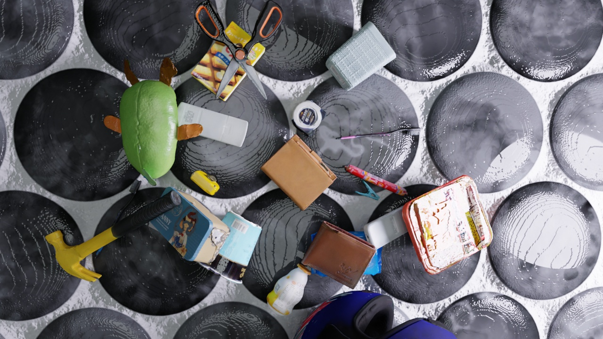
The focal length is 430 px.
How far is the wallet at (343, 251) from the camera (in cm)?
87.7
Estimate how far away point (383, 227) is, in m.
0.909
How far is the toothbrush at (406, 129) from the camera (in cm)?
93.9
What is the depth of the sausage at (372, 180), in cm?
94.0
